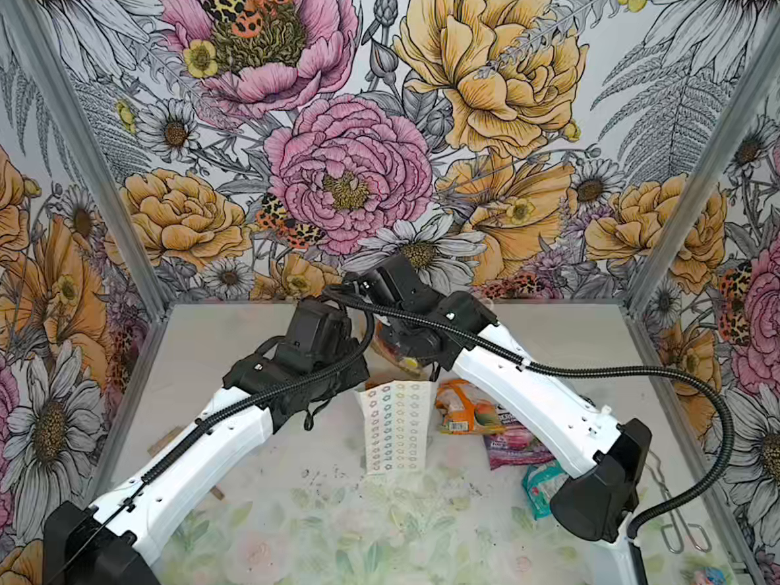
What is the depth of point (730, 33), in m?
0.824
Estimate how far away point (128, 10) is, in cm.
79.9
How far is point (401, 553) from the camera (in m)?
0.859
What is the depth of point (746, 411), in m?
0.919
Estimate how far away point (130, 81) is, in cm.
87.6
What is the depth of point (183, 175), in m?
1.012
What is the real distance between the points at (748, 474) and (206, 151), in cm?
117.9
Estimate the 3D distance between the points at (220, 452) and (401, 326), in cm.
26.2
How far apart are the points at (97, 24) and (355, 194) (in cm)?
51.2
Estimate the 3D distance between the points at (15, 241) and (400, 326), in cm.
63.2
